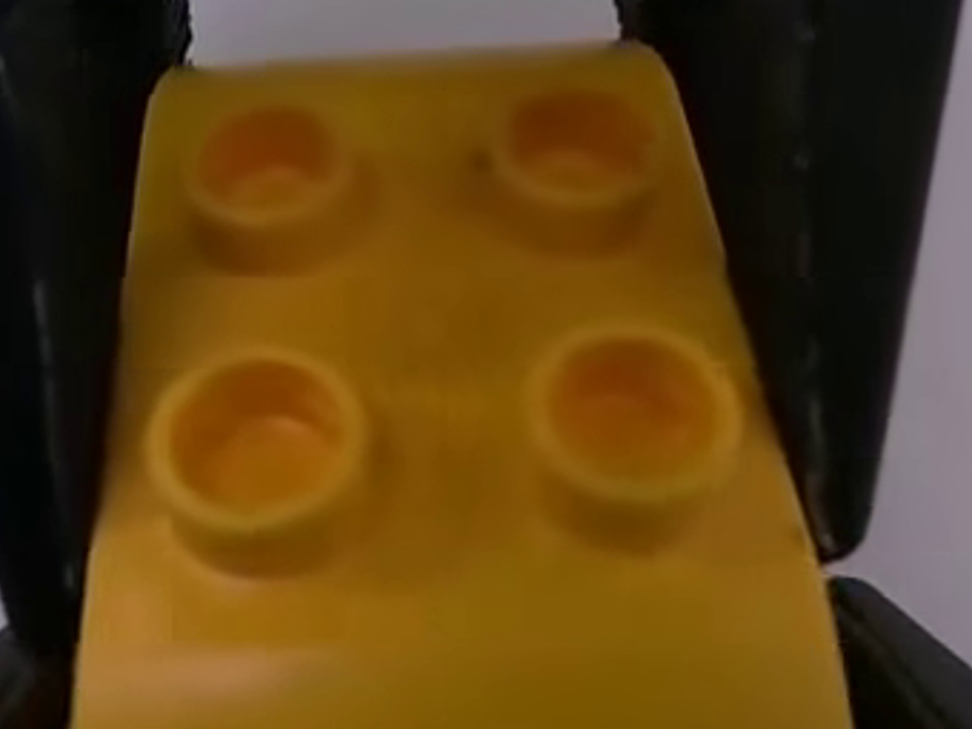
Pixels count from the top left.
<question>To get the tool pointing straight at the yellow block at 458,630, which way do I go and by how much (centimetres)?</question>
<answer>0.0 centimetres to the left / 3.2 centimetres up</answer>
